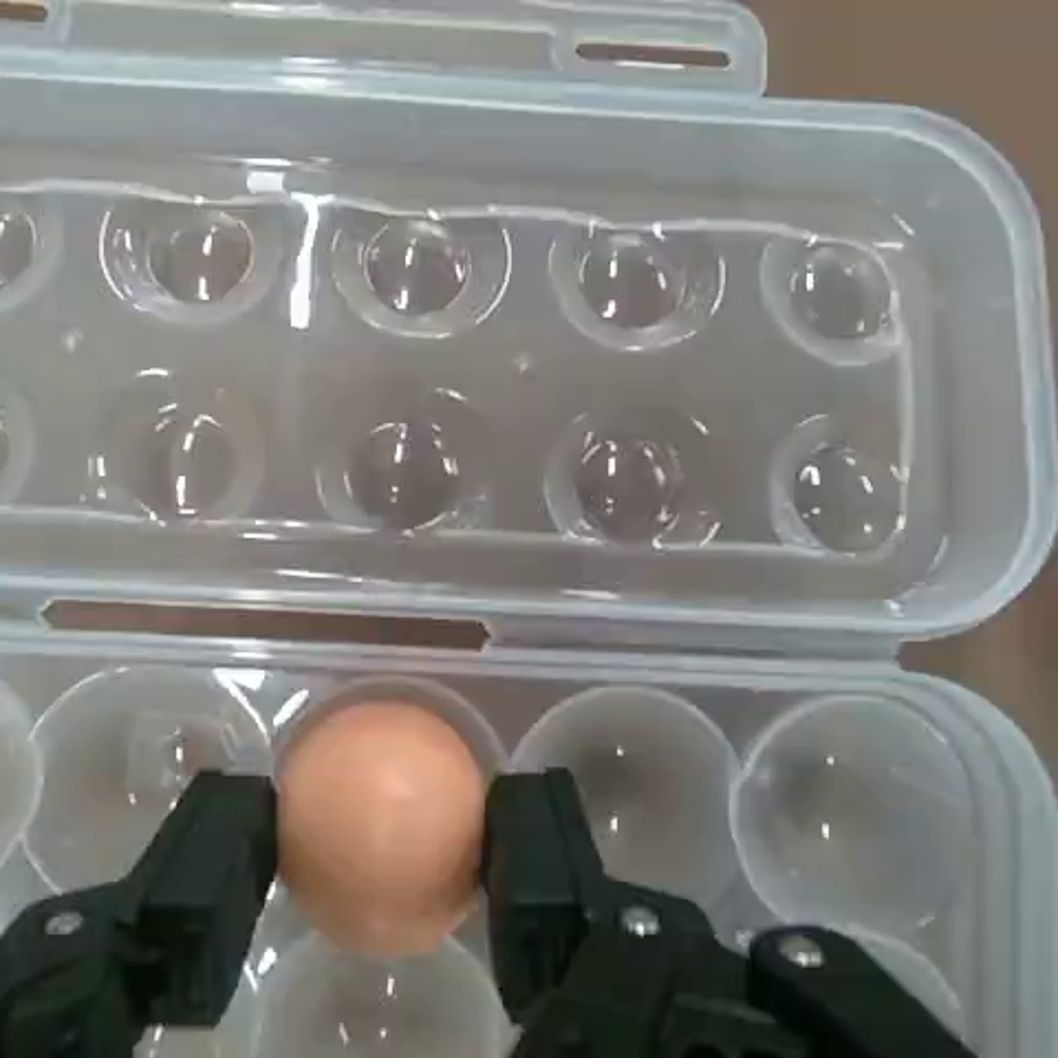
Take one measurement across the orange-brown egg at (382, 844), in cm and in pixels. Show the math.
Real span ~ 3.9 cm
Edges: (382, 702), (382, 955)
Span in pixels = 955 - 702 = 253 px
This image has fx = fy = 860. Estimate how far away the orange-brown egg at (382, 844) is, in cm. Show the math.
Distance from the camera = focal length * real span / span in pixels = 860 * 3.9 / 253 = 13.3 cm
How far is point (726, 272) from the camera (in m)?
0.187
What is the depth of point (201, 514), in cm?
17.6
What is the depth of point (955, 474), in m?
0.177
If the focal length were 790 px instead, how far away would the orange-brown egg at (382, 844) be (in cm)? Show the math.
Distance from the camera = focal length * real span / span in pixels = 790 * 3.9 / 253 = 12.2 cm
